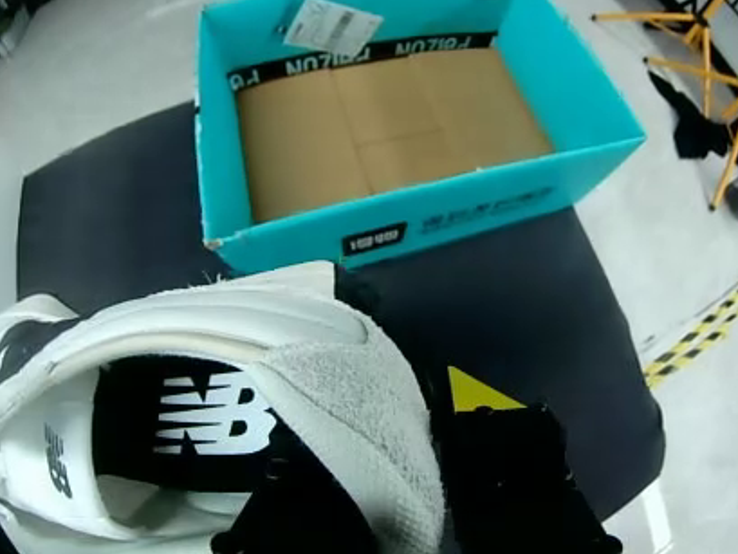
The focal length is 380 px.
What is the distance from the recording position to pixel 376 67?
1.541ft

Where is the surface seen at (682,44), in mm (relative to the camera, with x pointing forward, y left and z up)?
(1608, -2162, 1595)

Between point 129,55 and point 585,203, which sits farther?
point 129,55

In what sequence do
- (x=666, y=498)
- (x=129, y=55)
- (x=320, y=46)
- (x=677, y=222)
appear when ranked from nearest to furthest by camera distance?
(x=320, y=46), (x=666, y=498), (x=677, y=222), (x=129, y=55)

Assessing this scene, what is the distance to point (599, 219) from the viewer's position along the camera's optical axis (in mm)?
1264

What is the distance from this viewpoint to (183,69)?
142.6 centimetres

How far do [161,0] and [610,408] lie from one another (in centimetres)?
262.9

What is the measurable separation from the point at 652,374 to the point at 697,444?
45.0 cm

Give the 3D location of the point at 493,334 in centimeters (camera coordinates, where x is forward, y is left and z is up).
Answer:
(39.4, -13.2, -6.4)

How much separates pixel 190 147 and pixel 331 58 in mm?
221

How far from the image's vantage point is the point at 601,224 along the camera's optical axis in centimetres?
125.7

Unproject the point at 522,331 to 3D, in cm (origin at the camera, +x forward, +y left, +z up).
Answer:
(39.4, -16.6, -6.3)

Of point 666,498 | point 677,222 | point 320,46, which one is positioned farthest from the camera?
point 677,222

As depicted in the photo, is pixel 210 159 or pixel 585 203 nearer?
pixel 210 159

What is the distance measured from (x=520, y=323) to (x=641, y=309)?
116.0 cm

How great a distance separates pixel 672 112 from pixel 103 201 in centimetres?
233.4

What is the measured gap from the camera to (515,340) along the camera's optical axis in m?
0.393

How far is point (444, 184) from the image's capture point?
265mm

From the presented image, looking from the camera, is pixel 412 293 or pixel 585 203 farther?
pixel 585 203

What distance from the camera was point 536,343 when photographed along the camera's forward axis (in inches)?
15.40

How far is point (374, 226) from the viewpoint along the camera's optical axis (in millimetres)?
302

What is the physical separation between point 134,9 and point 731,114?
3.705 metres

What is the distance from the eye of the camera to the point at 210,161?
0.285 metres
